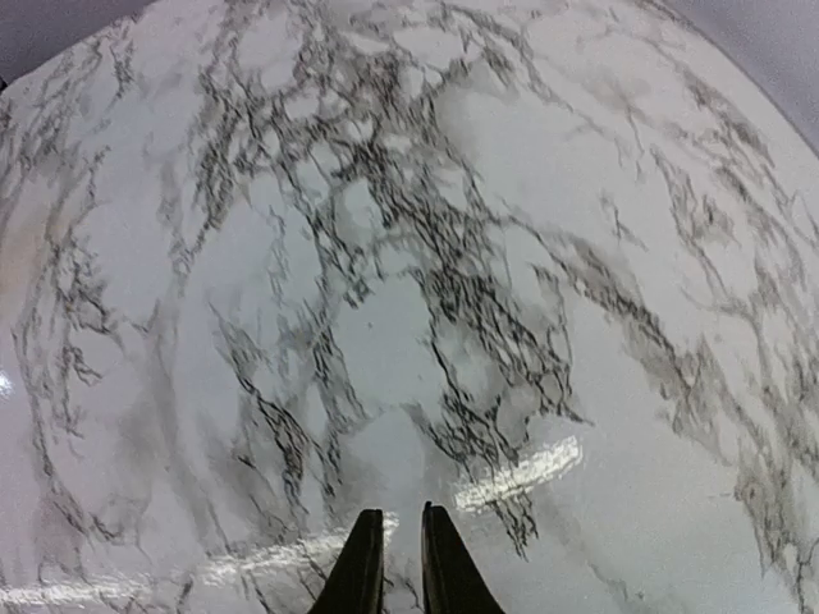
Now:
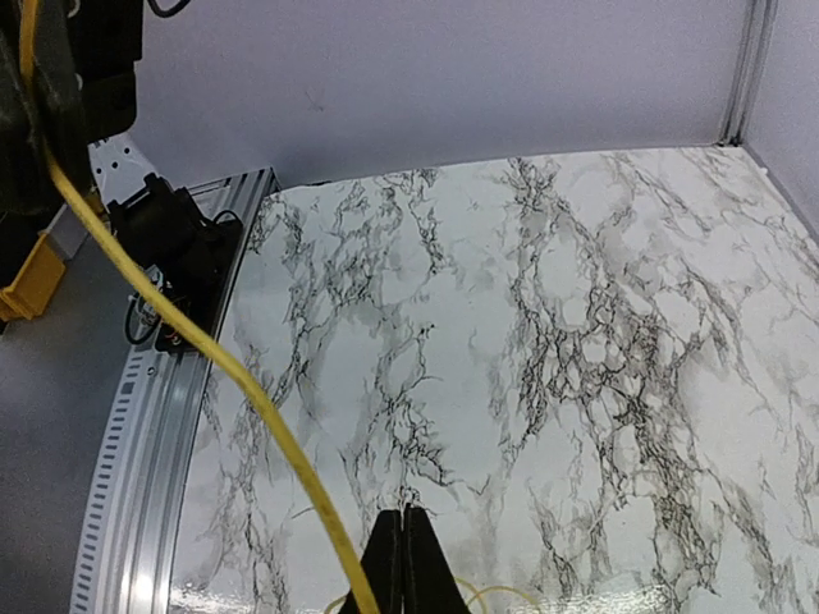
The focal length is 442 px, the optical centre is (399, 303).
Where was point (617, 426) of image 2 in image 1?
[339, 185]
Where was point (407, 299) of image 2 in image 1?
[88, 133]
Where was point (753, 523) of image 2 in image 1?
[618, 291]
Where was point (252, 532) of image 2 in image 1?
out of view
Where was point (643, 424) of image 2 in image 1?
[381, 173]
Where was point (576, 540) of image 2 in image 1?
[291, 369]
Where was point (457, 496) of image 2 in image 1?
[121, 343]
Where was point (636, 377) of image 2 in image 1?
[365, 120]
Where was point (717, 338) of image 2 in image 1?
[493, 60]
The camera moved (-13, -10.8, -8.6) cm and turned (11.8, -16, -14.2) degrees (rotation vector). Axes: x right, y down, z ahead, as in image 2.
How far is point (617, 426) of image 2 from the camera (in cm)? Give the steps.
Match in image 1: (339, 185)
Lens distortion: too large to triangulate
Estimated depth ≈ 30.7 cm
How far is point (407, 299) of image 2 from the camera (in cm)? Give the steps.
Match in image 1: (88, 133)
Lens distortion: too large to triangulate
Estimated depth ≈ 42.3 cm
